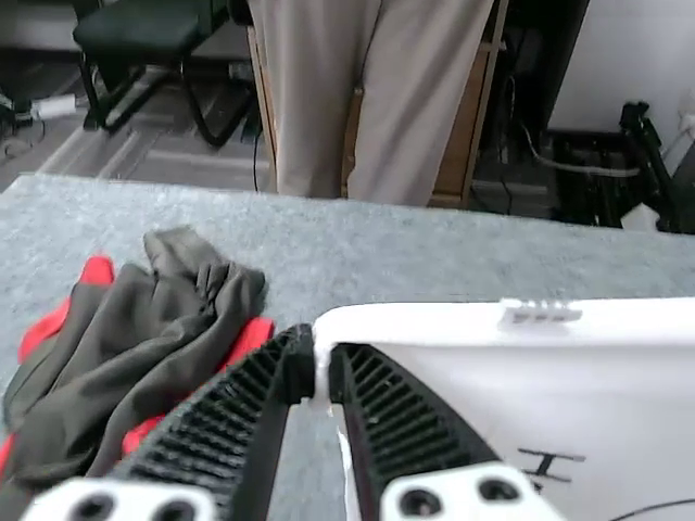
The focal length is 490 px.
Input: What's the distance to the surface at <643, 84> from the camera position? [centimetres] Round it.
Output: Around 125 centimetres
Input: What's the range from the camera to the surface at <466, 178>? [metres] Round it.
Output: Around 1.18 metres
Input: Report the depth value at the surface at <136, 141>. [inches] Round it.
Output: Around 68 inches
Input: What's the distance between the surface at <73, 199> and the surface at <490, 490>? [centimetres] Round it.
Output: Around 59 centimetres
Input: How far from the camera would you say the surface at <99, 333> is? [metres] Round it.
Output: Around 0.37 metres
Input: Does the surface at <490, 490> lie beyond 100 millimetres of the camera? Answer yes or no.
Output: No
